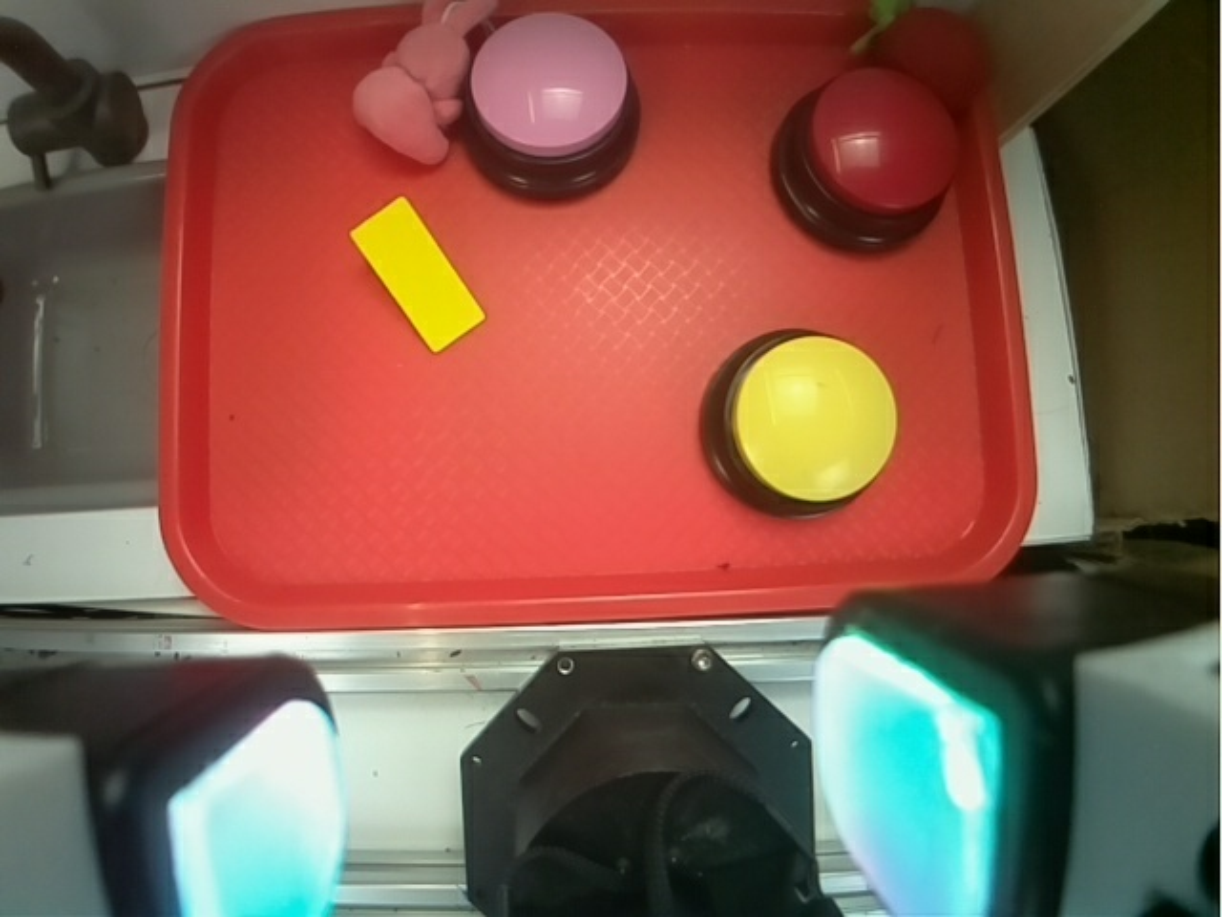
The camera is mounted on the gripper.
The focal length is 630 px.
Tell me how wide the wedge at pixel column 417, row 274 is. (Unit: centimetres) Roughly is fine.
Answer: roughly 3 cm
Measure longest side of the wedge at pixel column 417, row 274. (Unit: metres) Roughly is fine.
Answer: It measures roughly 0.06 m.
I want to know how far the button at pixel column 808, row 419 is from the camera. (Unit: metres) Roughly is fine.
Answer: Estimated at 0.26 m.
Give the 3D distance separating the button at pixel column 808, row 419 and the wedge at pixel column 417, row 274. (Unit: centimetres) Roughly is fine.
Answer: ~18 cm
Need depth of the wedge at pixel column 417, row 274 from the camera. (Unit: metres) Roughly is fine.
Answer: About 0.28 m from the camera.
